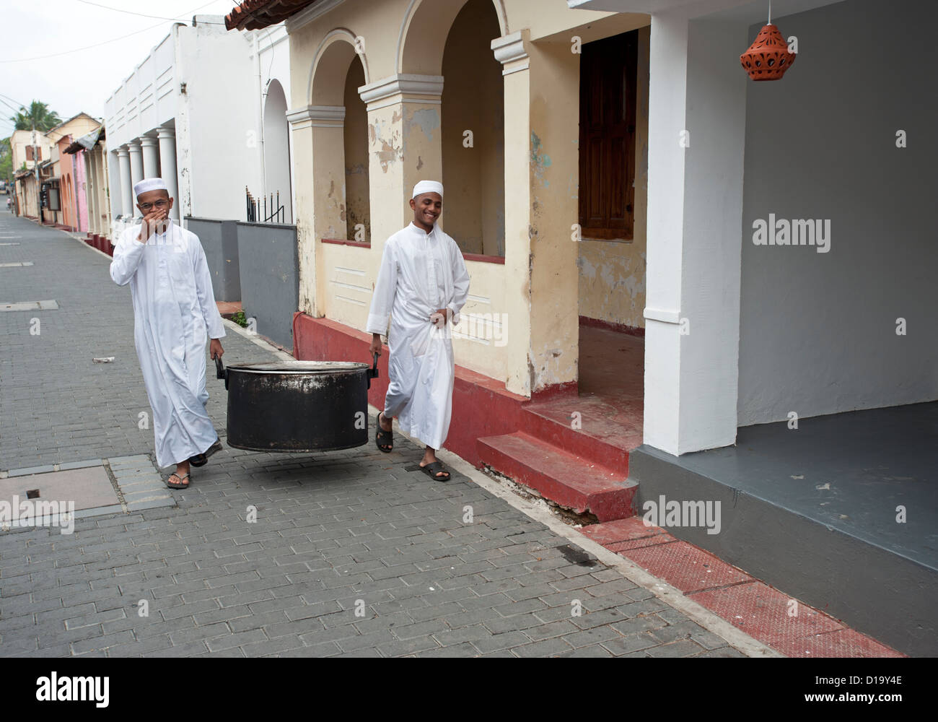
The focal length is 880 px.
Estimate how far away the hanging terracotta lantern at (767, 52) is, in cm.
372.9
